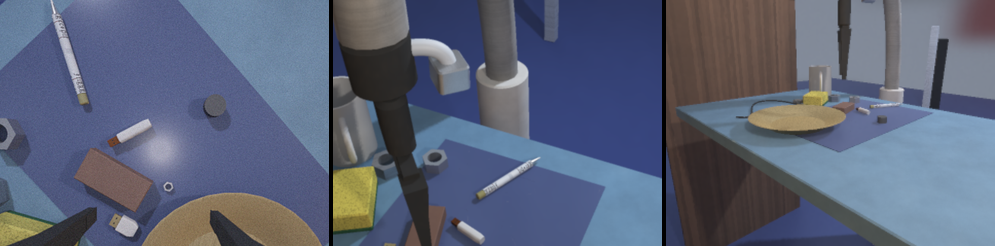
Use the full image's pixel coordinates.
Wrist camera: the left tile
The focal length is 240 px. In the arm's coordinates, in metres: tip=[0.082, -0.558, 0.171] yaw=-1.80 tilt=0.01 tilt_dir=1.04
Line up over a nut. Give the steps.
Nut: at (170, 184)
Spot straight below the gripper: (161, 187)
Offset right in the picture ~ 0.011 m
Offset up in the picture ~ 0.005 m
Picture right, in the arm's axes = (cos(yaw), sin(yaw)) = (cos(-1.80), sin(-1.80)) = (-0.227, -0.974)
Picture up, in the arm's axes = (-sin(yaw), cos(yaw)) = (0.974, -0.227)
Move = offset right * picture right + offset up * picture up = 0.011 * (-0.227, -0.974) + 0.005 * (0.974, -0.227) = (0.002, -0.012) m
Goal = tip + move = (0.082, -0.558) + (0.002, -0.012) = (0.084, -0.570) m
Length of the move = sqrt(0.002**2 + (-0.012)**2) = 0.012 m
Lined up before moving (within 0.02 m)? 0.012 < 0.02, so yes
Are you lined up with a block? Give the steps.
Block: at (113, 179)
Spot straight below the gripper: (161, 187)
Offset right in the picture ~ -0.048 m
Offset up in the picture ~ 0.010 m
Picture right, in the arm's axes = (cos(yaw), sin(yaw)) = (cos(-1.80), sin(-1.80)) = (-0.227, -0.974)
Picture up, in the arm's axes = (-sin(yaw), cos(yaw)) = (0.974, -0.227)
Move = offset right * picture right + offset up * picture up = -0.048 * (-0.227, -0.974) + 0.010 * (0.974, -0.227) = (0.021, 0.044) m
Goal = tip + move = (0.082, -0.558) + (0.021, 0.044) = (0.103, -0.514) m
Length of the move = sqrt(0.021**2 + 0.044**2) = 0.049 m
Lined up (within 0.02 m)? 0.049 >= 0.02, so no
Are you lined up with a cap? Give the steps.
Cap: at (214, 105)
Spot straight below the gripper: (161, 187)
Offset right in the picture ~ 0.054 m
Offset up in the picture ~ 0.091 m
Picture right, in the arm's axes = (cos(yaw), sin(yaw)) = (cos(-1.80), sin(-1.80)) = (-0.227, -0.974)
Picture up, in the arm's axes = (-sin(yaw), cos(yaw)) = (0.974, -0.227)
Move = offset right * picture right + offset up * picture up = 0.054 * (-0.227, -0.974) + 0.091 * (0.974, -0.227) = (0.076, -0.073) m
Goal = tip + move = (0.082, -0.558) + (0.076, -0.073) = (0.158, -0.631) m
Length of the move = sqrt(0.076**2 + (-0.073)**2) = 0.105 m
Lined up (within 0.02 m)? 0.105 >= 0.02, so no
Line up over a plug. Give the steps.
Plug: at (124, 225)
Spot straight below the gripper: (161, 187)
Offset right in the picture ~ -0.038 m
Offset up in the picture ~ -0.041 m
Picture right, in the arm's axes = (cos(yaw), sin(yaw)) = (cos(-1.80), sin(-1.80)) = (-0.227, -0.974)
Picture up, in the arm's axes = (-sin(yaw), cos(yaw)) = (0.974, -0.227)
Move = offset right * picture right + offset up * picture up = -0.038 * (-0.227, -0.974) + (-0.041) * (0.974, -0.227) = (-0.031, 0.046) m
Goal = tip + move = (0.082, -0.558) + (-0.031, 0.046) = (0.051, -0.512) m
Length of the move = sqrt((-0.031)**2 + 0.046**2) = 0.055 m
Lined up before moving (within 0.02 m)? 0.055 >= 0.02, so no
